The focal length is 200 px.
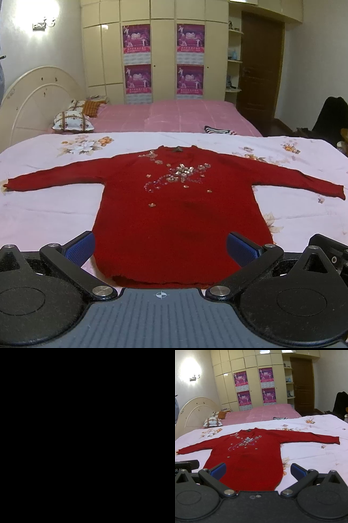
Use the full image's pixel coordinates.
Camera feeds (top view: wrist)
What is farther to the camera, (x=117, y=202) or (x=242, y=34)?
(x=242, y=34)

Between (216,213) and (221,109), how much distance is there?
176.6 cm

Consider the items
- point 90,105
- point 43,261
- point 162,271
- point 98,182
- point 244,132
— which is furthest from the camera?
point 90,105

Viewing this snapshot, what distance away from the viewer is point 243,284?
0.065 metres

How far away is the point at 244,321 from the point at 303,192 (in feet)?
2.127

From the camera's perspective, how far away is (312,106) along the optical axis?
242.8 centimetres

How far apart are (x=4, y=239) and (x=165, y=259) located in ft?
1.364

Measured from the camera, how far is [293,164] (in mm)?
694

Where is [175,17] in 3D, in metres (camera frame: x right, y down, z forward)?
(0.055, -2.151, 2.122)

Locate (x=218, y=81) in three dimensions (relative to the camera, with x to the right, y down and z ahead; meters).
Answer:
(0.659, -1.370, 2.694)

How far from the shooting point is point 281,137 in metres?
0.880

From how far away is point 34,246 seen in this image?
0.358 metres

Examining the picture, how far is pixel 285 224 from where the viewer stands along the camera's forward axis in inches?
17.76

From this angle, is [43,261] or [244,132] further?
[244,132]

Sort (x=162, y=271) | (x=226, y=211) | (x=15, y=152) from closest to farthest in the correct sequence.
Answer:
(x=162, y=271), (x=226, y=211), (x=15, y=152)

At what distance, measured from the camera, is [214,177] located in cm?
60.7

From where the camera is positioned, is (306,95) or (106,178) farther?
(306,95)

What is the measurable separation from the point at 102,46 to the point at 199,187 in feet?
9.048

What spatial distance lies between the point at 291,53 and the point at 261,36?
0.617 metres

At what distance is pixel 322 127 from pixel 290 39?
6.199 ft

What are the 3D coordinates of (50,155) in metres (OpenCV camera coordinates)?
(-0.509, -0.085, 0.714)

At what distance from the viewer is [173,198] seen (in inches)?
20.47

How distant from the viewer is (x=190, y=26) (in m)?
2.215
